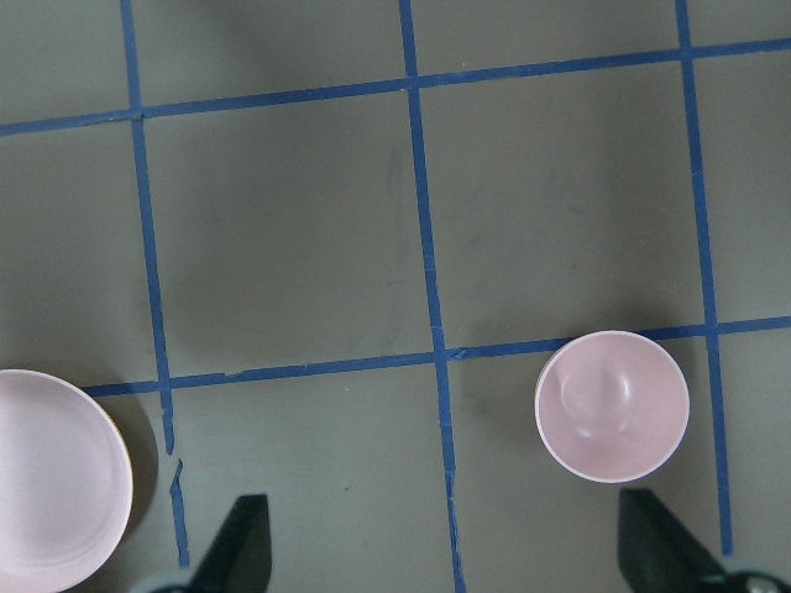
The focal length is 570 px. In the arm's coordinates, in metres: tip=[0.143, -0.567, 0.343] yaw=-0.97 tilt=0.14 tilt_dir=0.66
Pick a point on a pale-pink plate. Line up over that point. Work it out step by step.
Pale-pink plate: pixel (611, 389)
Going straight down, the gripper lands at: (420, 377)
Offset right in the picture ≈ 0.164 m
Offset up in the picture ≈ -0.014 m
Picture right, in the arm's axes = (cos(yaw), sin(yaw)) = (cos(-0.97), sin(-0.97)) = (0.565, -0.825)
Picture up, in the arm's axes = (-sin(yaw), cos(yaw)) = (0.825, 0.565)
Move = offset right × picture right + offset up × picture up = 0.164 × (0.565, -0.825) + (-0.014) × (0.825, 0.565) = (0.081, -0.143) m
New position = tip + move = (0.143, -0.567) + (0.081, -0.143) = (0.224, -0.710) m
Length of the move = √(0.081² + (-0.143)²) = 0.164 m
Already lined up (within 0.02 m)? 0.164 ≥ 0.02, so no
